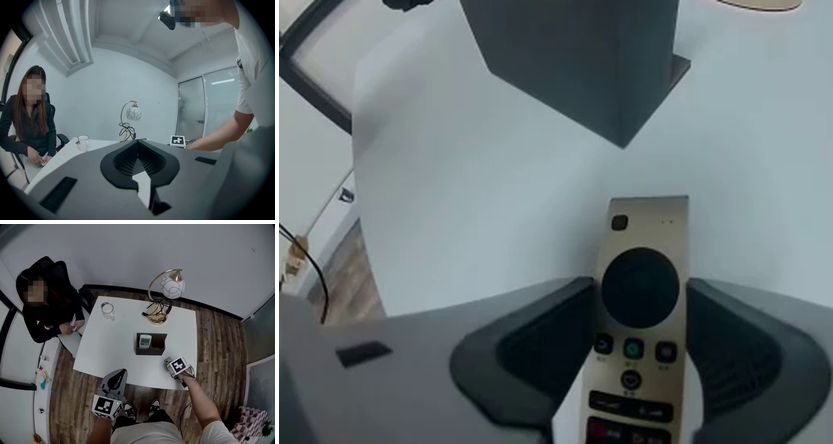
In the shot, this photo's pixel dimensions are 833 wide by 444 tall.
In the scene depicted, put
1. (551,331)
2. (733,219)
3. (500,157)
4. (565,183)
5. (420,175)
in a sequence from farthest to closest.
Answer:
1. (420,175)
2. (500,157)
3. (565,183)
4. (733,219)
5. (551,331)

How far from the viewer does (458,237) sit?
0.542 feet

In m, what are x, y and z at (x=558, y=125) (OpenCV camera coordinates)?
(0.000, -0.065, 0.162)

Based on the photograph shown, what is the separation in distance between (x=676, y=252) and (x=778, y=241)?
6.3 centimetres

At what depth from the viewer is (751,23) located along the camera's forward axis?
0.416 feet

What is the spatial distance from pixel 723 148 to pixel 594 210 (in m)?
0.087

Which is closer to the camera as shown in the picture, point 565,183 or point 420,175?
point 565,183

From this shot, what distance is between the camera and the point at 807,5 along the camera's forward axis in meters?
0.103

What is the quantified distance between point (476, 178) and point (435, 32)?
29.9 centimetres

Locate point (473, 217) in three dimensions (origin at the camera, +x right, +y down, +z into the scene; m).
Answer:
(-0.053, -0.002, 0.165)

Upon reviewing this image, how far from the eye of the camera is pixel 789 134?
10.0cm

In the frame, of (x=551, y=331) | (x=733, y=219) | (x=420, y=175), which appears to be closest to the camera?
(x=551, y=331)

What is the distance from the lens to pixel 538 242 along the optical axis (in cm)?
14.4

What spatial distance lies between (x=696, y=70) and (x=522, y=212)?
0.160 m

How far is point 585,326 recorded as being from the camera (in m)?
0.107

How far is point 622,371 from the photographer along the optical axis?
4.38 inches

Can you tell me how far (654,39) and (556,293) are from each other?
127 millimetres

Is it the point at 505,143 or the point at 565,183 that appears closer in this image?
the point at 565,183

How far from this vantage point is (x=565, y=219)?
0.142 m

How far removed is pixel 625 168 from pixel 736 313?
0.097 meters

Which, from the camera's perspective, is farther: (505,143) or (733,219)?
(505,143)

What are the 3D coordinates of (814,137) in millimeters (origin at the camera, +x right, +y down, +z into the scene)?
(161, -46, 92)

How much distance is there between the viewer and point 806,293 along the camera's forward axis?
8.3 centimetres
